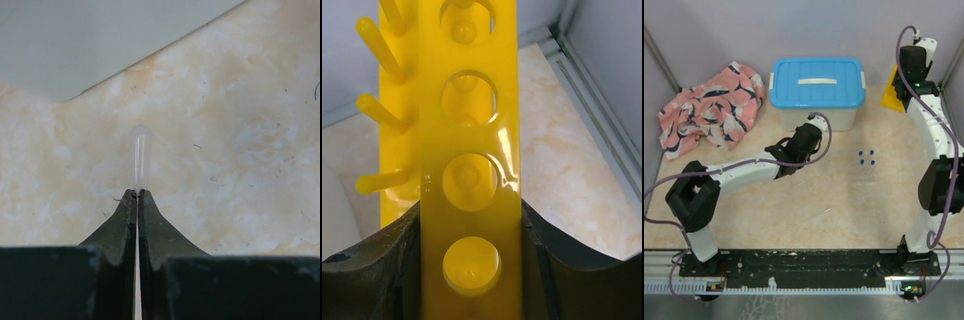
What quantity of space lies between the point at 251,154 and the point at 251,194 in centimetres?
3.2

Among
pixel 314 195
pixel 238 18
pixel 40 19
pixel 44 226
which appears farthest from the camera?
pixel 44 226

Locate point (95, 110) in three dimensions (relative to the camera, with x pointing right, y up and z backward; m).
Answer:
(-0.064, 0.049, -0.281)

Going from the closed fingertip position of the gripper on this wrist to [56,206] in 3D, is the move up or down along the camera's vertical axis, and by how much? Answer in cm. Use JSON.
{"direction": "down", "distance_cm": 2.7}

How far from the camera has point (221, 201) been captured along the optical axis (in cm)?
24.5

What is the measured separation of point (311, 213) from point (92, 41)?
21.0 centimetres

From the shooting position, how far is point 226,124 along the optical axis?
24.9cm

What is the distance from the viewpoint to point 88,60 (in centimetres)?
23.0

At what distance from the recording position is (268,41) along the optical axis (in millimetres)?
246

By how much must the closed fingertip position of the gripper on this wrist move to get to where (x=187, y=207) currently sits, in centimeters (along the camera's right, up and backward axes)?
(3.5, -2.2, -10.3)

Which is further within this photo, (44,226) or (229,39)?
(44,226)

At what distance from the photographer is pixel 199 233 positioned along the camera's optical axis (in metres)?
0.247

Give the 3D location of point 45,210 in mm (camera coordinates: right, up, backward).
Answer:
(-117, -51, -286)

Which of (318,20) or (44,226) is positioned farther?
(44,226)

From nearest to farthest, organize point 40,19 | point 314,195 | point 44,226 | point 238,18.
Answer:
point 40,19
point 314,195
point 238,18
point 44,226

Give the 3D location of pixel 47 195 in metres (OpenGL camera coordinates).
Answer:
(-0.115, -0.037, -0.287)

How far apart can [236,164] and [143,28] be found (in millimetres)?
131

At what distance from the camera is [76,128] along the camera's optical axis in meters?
0.285

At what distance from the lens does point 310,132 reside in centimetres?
23.3

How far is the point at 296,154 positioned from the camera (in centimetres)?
23.4

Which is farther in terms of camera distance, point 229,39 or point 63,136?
point 63,136

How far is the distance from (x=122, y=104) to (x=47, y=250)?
0.825ft

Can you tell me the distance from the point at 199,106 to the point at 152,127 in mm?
46

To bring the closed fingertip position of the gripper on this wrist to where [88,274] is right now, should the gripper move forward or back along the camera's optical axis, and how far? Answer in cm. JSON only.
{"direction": "back", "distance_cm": 11.4}

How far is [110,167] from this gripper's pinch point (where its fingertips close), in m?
0.129

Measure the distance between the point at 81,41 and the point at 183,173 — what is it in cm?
13.4

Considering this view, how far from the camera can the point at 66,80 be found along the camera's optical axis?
244mm
